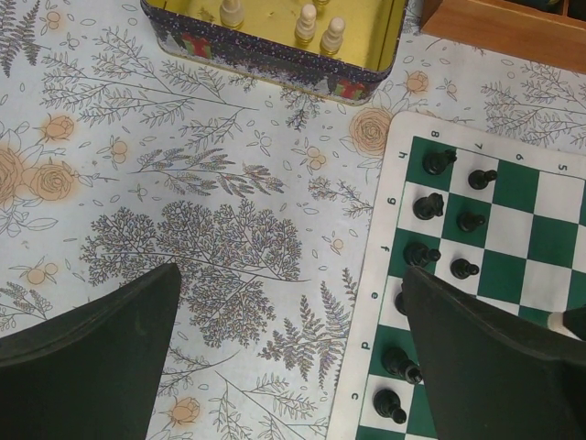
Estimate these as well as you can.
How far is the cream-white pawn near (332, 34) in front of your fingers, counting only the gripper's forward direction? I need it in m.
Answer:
0.208 m
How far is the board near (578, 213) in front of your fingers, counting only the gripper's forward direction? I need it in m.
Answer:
0.131 m
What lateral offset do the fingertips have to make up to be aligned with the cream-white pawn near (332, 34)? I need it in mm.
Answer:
right by 27 mm
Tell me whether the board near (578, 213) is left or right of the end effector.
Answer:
right
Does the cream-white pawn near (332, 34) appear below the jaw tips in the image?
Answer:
no
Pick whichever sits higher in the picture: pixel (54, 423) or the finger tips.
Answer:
the finger tips
